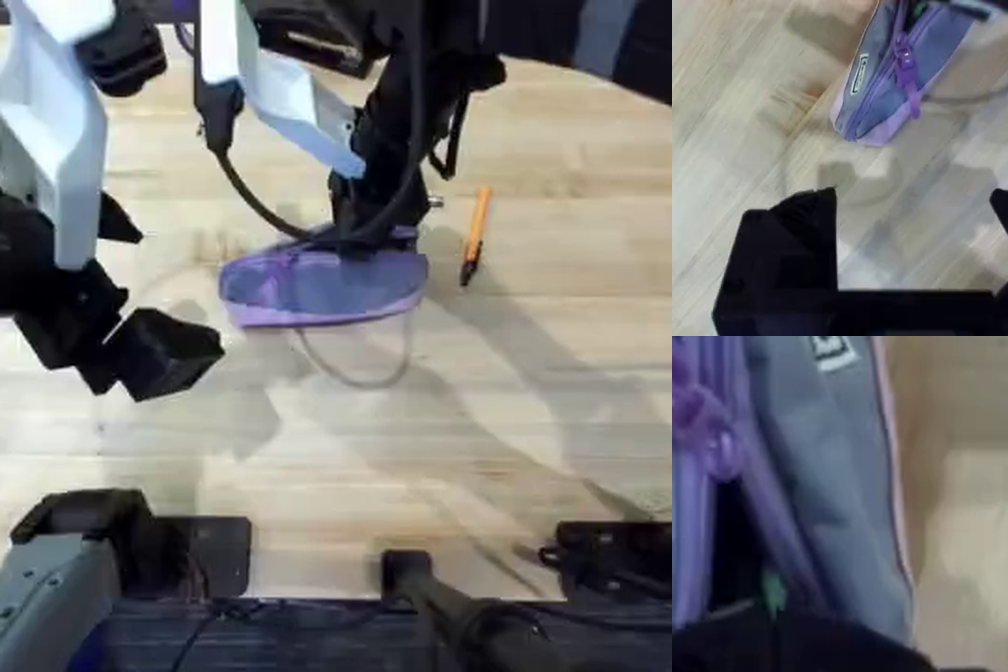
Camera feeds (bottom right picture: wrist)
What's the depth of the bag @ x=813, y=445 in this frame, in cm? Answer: 20.0 cm
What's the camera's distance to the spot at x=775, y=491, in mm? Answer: 193 mm
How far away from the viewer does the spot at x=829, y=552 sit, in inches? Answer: 7.8 in
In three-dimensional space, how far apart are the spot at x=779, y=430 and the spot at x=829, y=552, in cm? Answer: 3.1 cm
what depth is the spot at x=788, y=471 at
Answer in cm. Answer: 19.7 cm
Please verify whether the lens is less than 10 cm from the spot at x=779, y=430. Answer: no
